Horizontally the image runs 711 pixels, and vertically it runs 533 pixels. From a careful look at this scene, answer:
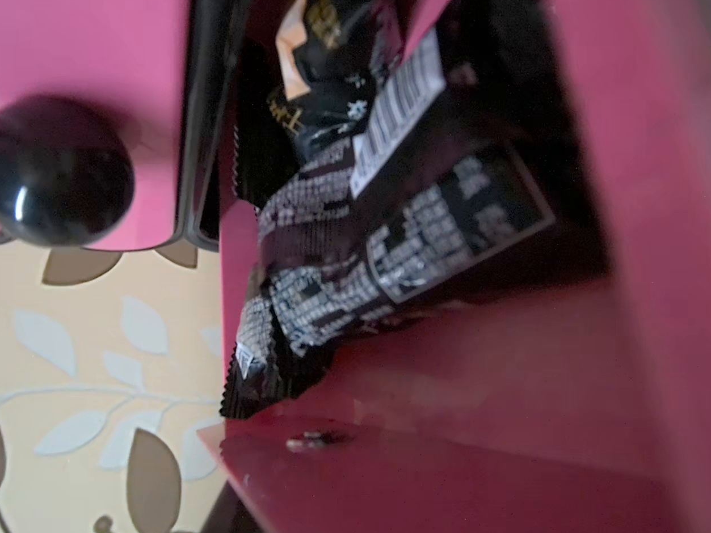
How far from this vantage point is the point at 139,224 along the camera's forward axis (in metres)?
0.138

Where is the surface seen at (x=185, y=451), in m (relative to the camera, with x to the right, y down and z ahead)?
(-0.208, 0.211, 0.442)

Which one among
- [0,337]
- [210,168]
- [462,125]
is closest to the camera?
[462,125]

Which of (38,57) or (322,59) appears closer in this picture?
(38,57)

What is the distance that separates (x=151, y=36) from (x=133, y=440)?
476 mm

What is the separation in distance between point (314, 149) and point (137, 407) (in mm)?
453

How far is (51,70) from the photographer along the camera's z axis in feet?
0.228

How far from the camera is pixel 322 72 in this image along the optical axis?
0.296 ft

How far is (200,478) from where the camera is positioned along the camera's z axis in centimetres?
44.2

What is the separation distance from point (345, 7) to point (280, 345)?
0.075m

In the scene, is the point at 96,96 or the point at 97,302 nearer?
the point at 96,96

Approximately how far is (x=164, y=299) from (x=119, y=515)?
0.768 feet

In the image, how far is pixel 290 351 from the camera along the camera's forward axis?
99 millimetres

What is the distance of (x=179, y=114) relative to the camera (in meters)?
0.089

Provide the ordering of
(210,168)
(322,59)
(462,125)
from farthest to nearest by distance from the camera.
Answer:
(210,168) → (322,59) → (462,125)

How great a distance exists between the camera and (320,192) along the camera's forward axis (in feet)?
0.285

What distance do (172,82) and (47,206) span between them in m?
0.035

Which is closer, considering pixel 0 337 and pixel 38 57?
pixel 38 57

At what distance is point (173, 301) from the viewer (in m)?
0.481

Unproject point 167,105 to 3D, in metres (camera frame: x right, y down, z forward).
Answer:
(-0.044, -0.035, 0.085)

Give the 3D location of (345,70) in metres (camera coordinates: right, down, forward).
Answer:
(-0.003, -0.042, 0.089)

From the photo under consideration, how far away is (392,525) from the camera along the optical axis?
7.3 cm

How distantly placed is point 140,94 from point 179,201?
5.2 centimetres
